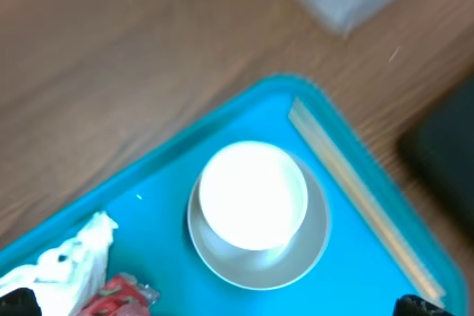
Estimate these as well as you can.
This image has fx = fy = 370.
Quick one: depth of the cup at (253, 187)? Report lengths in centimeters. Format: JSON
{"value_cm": 26.3}
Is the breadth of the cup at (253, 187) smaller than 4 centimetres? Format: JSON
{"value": false}
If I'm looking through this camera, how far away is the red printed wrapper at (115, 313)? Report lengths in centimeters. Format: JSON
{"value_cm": 29.5}
